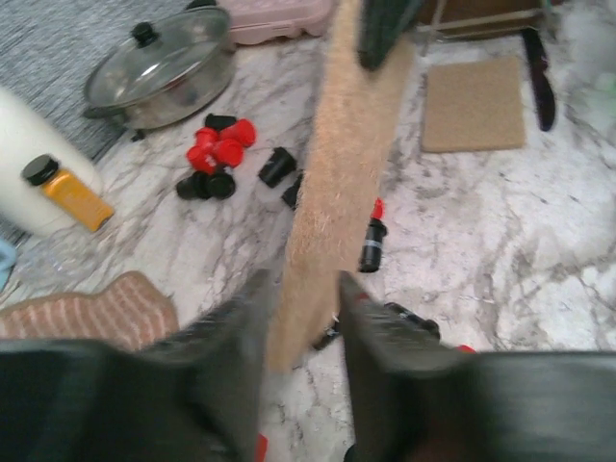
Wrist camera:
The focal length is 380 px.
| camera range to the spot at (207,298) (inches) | 15 |
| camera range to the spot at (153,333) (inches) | 14 |
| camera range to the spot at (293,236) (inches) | 6 |
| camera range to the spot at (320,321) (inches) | 7 |
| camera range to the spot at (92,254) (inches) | 19 |
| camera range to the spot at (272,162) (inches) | 17 |
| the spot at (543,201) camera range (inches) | 13 |
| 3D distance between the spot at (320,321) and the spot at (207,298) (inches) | 9 |
